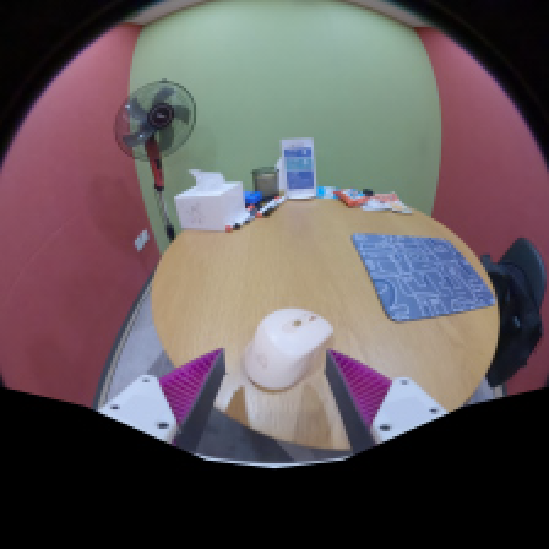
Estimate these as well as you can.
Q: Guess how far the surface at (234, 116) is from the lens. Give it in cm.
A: 106.2cm
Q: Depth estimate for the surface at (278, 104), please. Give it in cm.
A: 102.3cm
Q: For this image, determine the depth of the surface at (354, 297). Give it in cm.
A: 30.2cm
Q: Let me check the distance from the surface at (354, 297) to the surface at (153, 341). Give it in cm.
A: 119.7cm
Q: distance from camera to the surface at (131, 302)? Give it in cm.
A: 123.4cm
